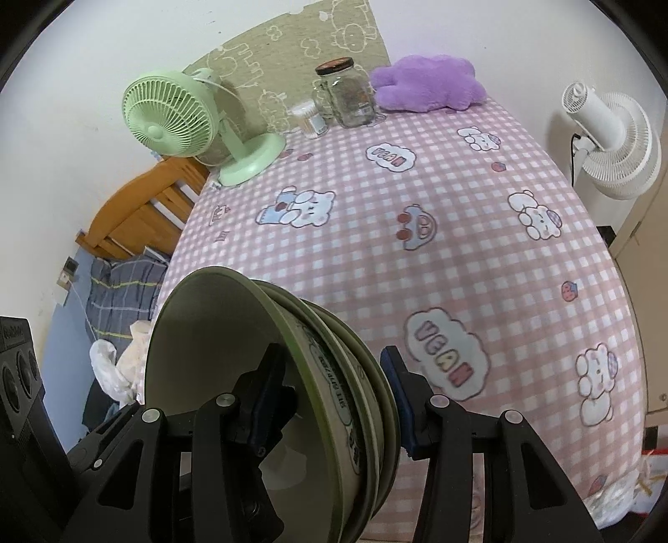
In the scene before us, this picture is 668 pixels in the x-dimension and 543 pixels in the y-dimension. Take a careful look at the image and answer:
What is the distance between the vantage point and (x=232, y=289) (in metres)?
0.099

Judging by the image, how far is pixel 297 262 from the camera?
0.318 m

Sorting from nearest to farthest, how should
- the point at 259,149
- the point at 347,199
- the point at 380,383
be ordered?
the point at 380,383, the point at 347,199, the point at 259,149

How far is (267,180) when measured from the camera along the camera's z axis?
0.443 meters

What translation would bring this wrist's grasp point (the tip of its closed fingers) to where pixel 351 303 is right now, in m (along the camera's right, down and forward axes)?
(0.019, -0.019, 0.137)

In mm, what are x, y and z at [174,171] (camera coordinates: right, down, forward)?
(-449, -330, 581)

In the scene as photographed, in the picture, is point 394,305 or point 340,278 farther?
point 340,278

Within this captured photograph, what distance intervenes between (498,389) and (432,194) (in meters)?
0.238

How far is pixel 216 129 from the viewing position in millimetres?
359

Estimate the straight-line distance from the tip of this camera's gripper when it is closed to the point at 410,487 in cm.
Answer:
15.3

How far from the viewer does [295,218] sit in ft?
1.178

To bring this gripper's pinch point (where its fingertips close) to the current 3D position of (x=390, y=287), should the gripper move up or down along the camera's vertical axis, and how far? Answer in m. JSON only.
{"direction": "up", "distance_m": 0.036}

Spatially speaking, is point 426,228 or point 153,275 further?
point 153,275

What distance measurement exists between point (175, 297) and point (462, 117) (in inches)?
19.98

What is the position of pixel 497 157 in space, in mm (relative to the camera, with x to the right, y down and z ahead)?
(243, -190, 286)

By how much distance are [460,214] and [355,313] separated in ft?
0.554

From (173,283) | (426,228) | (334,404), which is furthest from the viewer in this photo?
(173,283)

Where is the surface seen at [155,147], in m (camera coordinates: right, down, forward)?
(-0.336, -0.264, 0.350)

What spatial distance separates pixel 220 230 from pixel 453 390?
425 mm

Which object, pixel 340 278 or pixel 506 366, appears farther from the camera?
pixel 340 278

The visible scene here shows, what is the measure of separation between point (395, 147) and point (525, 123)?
449mm

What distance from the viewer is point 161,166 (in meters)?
0.561

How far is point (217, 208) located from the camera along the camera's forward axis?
46.5cm

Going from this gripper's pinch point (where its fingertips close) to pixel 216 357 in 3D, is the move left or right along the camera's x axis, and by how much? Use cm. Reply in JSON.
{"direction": "left", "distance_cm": 6.3}

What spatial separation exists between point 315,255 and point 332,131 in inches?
12.28

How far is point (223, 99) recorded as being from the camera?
0.446m

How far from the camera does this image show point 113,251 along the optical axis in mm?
918
